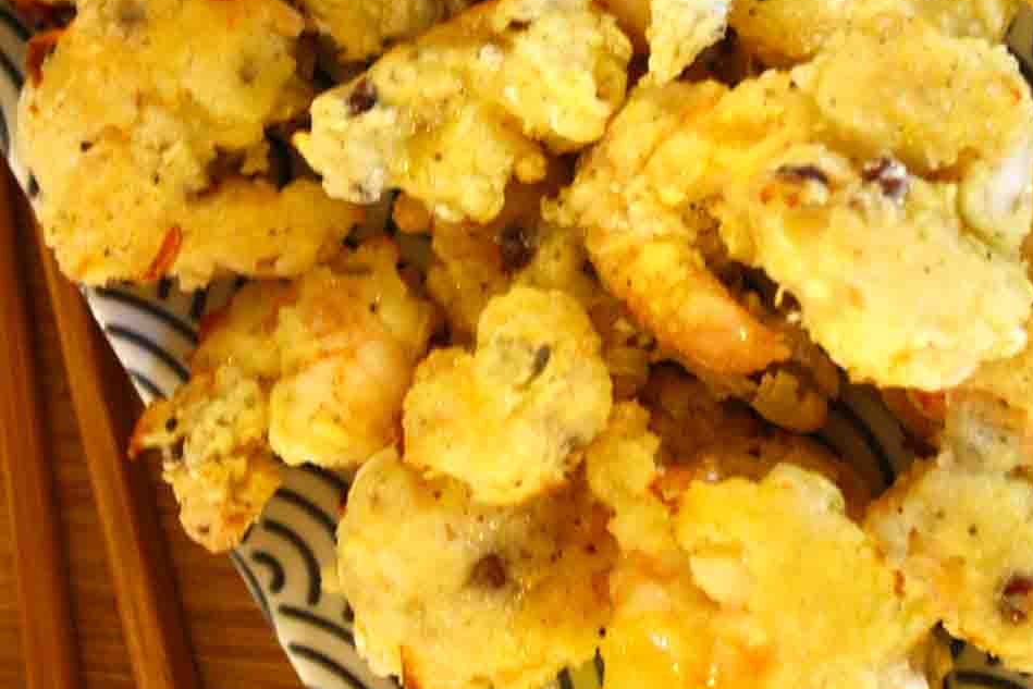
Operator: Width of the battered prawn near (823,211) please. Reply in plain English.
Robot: Best guess: 0.042 metres.
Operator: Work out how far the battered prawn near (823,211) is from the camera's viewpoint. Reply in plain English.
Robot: I'd estimate 0.352 metres.
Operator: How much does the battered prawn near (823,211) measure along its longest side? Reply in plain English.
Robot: Roughly 0.063 metres.
